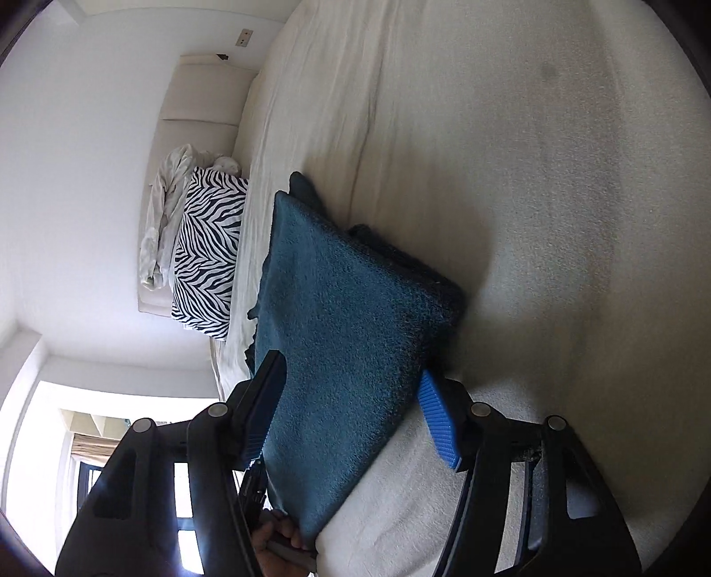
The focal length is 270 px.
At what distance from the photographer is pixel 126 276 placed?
165.6 centimetres

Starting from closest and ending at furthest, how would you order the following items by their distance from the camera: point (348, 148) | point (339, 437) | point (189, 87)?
point (339, 437)
point (348, 148)
point (189, 87)

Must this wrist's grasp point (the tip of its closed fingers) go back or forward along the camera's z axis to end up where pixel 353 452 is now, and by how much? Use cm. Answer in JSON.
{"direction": "forward", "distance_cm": 3.3}

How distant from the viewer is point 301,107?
0.335 m

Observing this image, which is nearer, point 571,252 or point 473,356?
point 571,252

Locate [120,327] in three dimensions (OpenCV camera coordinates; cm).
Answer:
(-196.4, 37.6, 174.8)

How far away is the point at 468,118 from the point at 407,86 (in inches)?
2.62

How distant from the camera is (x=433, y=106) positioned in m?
0.127

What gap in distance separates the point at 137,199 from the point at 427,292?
219.1cm

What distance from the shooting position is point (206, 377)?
85.27 inches

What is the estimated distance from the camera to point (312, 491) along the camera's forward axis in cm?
21.4

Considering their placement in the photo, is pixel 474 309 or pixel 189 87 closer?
pixel 474 309

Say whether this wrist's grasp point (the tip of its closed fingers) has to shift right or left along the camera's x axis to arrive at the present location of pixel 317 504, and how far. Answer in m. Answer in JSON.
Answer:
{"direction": "left", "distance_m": 0.032}

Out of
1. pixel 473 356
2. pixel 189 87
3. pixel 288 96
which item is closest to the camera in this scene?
pixel 473 356

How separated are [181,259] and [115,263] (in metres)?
1.403

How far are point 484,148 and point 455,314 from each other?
7.6 cm

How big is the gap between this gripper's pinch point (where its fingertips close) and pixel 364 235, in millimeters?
82

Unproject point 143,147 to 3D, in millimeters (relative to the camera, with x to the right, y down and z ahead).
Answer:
(-1469, -981, 1378)

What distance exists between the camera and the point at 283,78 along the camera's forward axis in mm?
471

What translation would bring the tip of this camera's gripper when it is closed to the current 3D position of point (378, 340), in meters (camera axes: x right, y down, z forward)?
(0.015, -0.006, 0.015)

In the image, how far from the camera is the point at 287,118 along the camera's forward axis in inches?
15.35

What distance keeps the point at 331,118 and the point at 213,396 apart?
7.816 feet

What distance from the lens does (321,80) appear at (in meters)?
0.278

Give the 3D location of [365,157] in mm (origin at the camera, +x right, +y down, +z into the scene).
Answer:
(13, -94, 188)

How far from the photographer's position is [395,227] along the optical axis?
157mm

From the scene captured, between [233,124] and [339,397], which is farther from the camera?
[233,124]

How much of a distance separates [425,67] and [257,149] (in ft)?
1.921
